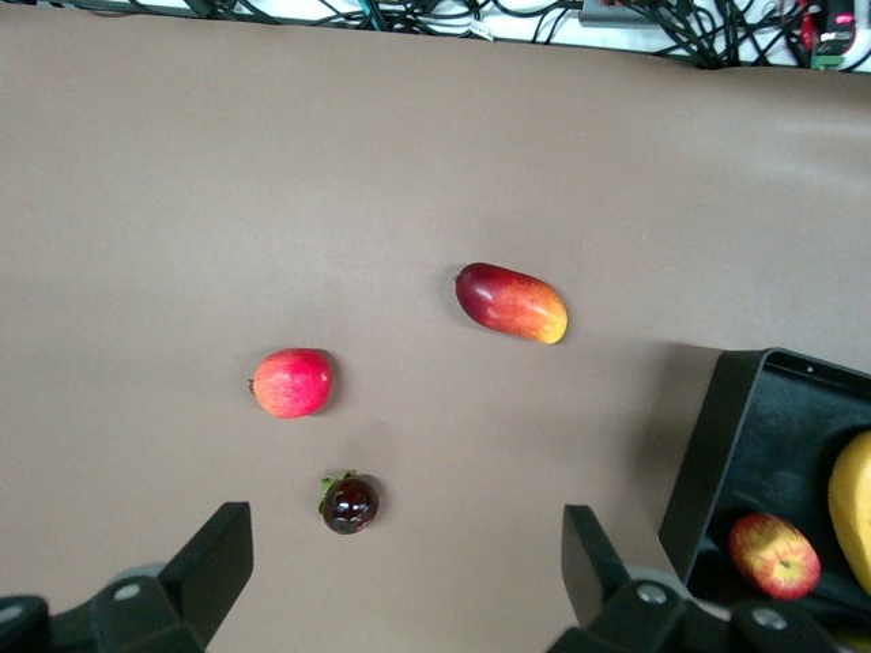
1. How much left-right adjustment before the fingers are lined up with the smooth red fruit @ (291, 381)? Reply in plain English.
Centering the tool tip on the smooth red fruit @ (291, 381) calls for a sideways translation of 5.5 inches to the left.
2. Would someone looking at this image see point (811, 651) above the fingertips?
No.
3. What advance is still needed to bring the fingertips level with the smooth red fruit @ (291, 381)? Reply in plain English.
Measured along the approach axis, the fingertips are short of the smooth red fruit @ (291, 381) by 14.4 inches.
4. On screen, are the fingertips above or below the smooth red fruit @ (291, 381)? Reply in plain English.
In the photo, the fingertips are below the smooth red fruit @ (291, 381).
